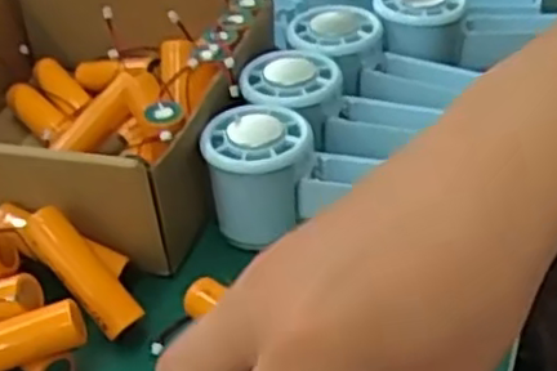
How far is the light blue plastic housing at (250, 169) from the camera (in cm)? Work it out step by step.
Edges: (256, 105), (256, 251)
True span ≈ 7.7 cm
Apparent span = 251 - 105 = 146 px
Focal length ≈ 850 px
Distance = focal length · true span / apparent span = 850 · 7.7 / 146 = 44.8 cm
